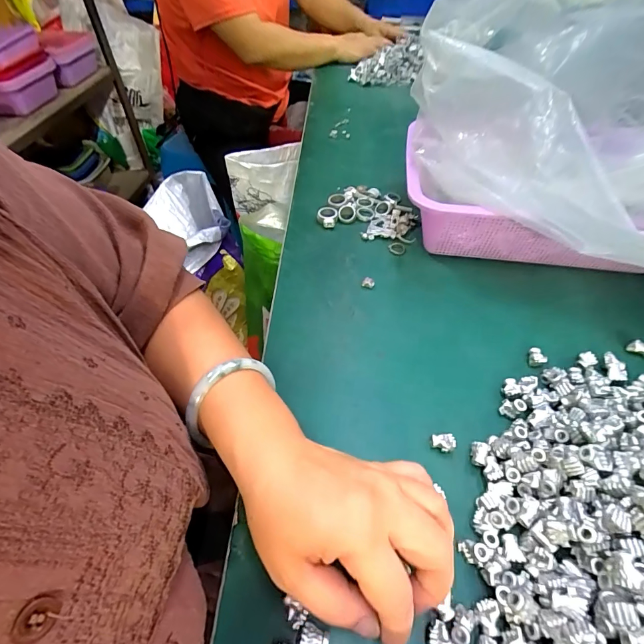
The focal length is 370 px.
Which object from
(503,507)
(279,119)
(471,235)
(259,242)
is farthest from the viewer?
(279,119)

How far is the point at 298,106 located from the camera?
1094mm

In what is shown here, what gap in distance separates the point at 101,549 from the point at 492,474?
239 millimetres

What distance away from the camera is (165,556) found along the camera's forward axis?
17.4 cm

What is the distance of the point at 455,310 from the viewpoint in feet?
1.23

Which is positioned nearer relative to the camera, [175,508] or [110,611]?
[110,611]

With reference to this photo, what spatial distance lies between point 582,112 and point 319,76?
0.51m

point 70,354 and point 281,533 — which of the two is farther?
point 281,533

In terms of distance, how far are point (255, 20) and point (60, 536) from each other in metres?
0.92

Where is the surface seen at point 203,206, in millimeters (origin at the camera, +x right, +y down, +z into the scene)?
(-283, -278, 897)

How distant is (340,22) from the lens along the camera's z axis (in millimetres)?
978

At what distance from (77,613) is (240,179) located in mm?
701

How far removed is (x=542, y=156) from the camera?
0.33m

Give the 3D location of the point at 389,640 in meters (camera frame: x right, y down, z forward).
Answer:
(0.034, 0.159, 0.187)

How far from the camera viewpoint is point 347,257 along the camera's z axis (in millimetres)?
429

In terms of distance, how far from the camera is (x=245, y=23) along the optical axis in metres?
0.76

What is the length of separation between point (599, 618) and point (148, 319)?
31.5cm

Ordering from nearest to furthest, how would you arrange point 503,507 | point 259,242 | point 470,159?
point 503,507 → point 470,159 → point 259,242

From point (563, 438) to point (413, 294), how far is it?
7.13 inches

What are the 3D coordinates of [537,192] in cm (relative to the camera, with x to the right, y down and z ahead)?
(19.7, -11.9, 34.2)

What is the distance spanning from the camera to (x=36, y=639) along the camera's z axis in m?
0.12

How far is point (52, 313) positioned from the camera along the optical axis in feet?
0.56

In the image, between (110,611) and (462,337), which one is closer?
(110,611)
